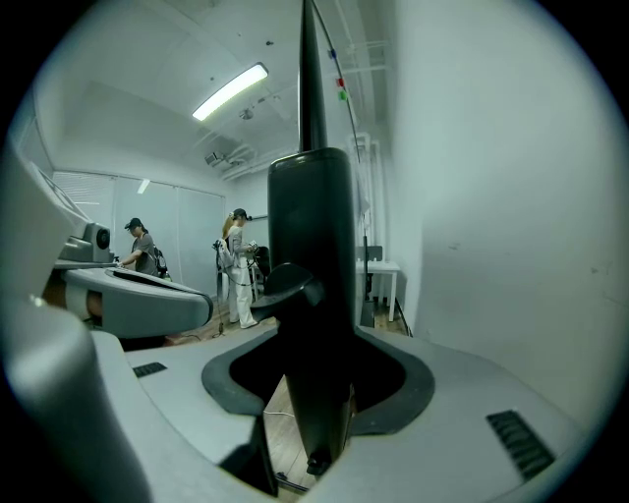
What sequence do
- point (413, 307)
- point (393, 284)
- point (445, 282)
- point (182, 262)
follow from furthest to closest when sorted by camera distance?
point (182, 262), point (393, 284), point (413, 307), point (445, 282)

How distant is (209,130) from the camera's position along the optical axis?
87.58 inches

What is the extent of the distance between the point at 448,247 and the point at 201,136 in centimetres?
447.0

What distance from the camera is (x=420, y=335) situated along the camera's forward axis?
3.591ft

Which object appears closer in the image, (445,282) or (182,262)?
(445,282)

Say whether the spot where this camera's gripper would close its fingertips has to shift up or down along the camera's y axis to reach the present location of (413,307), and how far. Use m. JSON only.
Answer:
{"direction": "down", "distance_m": 0.572}

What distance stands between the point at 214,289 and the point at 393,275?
3486mm

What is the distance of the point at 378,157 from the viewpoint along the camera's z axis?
2297 millimetres

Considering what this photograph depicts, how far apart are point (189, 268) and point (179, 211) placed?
1.14 meters

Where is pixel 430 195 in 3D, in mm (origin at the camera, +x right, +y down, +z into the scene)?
(901, -438, 952)

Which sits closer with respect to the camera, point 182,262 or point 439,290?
point 439,290

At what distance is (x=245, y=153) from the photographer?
2745mm

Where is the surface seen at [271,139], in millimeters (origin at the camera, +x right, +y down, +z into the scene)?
(-983, -2497, 2779)

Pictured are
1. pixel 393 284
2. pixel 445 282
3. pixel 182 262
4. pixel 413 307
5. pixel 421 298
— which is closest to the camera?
pixel 445 282

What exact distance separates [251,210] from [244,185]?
2.428 feet

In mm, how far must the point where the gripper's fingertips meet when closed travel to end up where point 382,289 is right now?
2568

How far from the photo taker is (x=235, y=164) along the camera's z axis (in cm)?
294.7

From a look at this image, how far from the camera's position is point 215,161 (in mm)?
2720

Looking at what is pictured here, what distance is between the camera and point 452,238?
2.267 ft

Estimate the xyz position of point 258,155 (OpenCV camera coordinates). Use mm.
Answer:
(-1252, -2096, 2823)

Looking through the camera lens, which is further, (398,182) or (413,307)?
(398,182)

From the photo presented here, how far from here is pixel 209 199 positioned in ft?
9.30

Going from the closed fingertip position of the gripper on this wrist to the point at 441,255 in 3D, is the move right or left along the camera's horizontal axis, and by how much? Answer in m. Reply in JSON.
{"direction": "right", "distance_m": 0.869}

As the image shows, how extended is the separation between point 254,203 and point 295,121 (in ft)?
6.55

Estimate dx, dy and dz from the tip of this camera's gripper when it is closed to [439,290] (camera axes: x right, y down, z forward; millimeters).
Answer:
(870, 223, 733)

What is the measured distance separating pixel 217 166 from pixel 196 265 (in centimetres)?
235.7

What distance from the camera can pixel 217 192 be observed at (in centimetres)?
300.8
